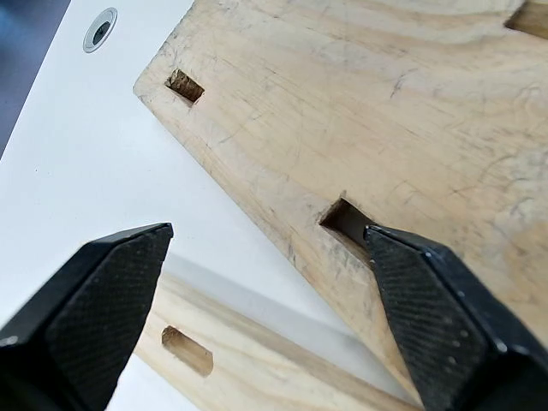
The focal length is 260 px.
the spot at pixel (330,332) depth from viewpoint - 118 millimetres
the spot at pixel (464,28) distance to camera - 103 millimetres
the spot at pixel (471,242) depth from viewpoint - 82 millimetres
